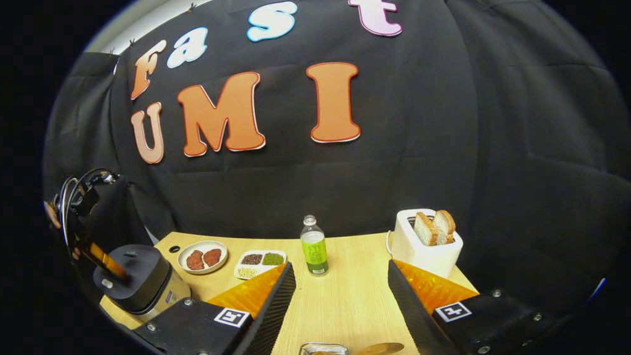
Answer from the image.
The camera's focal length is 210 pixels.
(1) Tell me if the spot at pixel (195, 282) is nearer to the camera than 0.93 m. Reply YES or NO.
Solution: YES
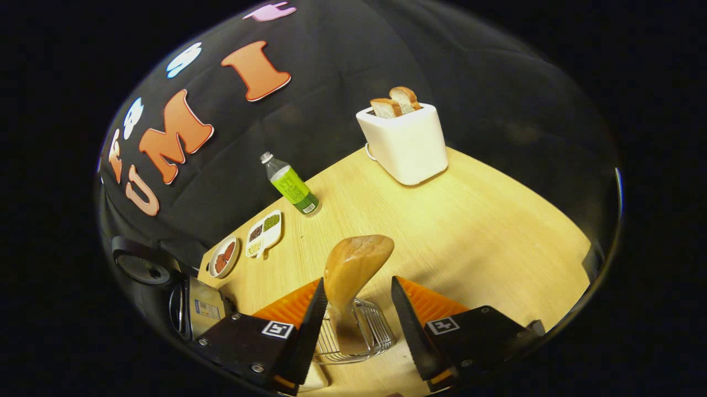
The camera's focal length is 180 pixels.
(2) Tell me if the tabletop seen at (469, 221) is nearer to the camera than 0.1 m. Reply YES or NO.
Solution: NO
